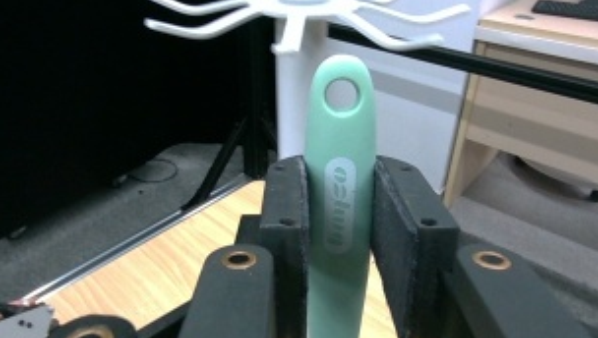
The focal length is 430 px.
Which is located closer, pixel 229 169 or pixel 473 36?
pixel 473 36

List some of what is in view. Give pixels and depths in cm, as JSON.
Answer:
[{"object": "desk", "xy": [597, 116], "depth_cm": 122.1}, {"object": "spatula", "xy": [339, 215], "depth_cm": 10.8}]

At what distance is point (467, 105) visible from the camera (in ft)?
4.768

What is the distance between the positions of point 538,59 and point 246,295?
4.597 feet

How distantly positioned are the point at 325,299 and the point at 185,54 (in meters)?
1.702

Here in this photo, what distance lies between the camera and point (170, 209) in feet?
5.597

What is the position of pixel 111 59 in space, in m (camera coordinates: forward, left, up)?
(1.445, 0.636, 0.370)

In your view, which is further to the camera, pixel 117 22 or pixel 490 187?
pixel 490 187

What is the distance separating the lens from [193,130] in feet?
6.233

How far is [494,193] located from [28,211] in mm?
1763

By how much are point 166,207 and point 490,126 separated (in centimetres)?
124.8

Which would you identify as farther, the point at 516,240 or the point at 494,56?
the point at 516,240

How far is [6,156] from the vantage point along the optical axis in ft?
4.272

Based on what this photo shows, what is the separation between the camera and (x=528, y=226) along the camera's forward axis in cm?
161.1

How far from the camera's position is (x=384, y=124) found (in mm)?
1692

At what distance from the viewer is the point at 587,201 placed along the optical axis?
1.744 m

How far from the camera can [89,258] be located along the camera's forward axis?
57.98 inches

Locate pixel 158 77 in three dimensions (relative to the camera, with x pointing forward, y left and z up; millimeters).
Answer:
(1632, 536, 349)
